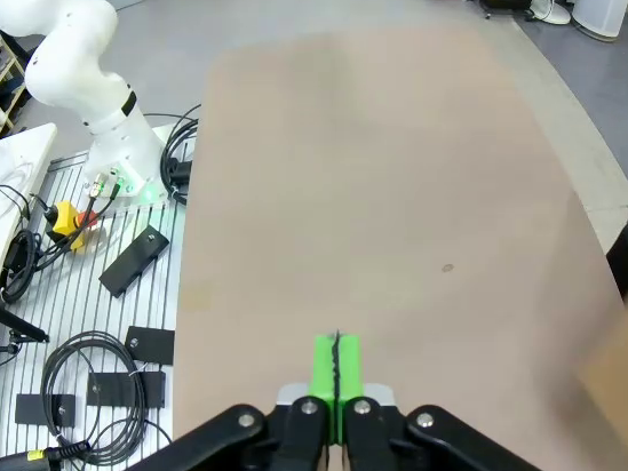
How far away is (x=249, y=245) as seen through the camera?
21.75 inches

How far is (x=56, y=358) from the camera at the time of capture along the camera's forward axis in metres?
0.61

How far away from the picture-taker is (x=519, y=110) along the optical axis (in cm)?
63.7

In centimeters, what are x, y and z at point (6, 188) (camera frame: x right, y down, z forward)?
(-78.6, -12.8, 83.1)

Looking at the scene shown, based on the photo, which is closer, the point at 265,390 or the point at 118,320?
the point at 265,390

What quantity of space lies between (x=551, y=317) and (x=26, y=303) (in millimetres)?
955

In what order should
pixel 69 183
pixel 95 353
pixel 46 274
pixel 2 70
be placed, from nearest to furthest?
pixel 95 353 → pixel 46 274 → pixel 69 183 → pixel 2 70

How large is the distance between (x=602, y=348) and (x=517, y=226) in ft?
0.67

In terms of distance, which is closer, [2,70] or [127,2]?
[2,70]

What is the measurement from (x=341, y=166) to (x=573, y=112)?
6.232 ft

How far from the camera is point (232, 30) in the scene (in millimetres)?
2520

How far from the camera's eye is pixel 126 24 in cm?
292.0

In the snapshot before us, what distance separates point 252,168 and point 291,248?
0.16 metres

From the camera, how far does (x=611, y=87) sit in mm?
1918

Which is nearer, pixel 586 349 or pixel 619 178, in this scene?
pixel 586 349

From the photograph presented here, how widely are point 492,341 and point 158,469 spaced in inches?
17.47

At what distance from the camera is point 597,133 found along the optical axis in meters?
1.73

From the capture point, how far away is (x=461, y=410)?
1.320 feet

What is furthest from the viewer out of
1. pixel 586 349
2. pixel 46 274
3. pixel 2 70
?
pixel 2 70

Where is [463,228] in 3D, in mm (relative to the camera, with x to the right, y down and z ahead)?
(201, -11, 525)

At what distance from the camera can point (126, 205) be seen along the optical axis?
0.81m

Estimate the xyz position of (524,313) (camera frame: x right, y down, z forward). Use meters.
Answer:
(0.259, 0.095, 0.450)

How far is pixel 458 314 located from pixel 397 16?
8.249 ft
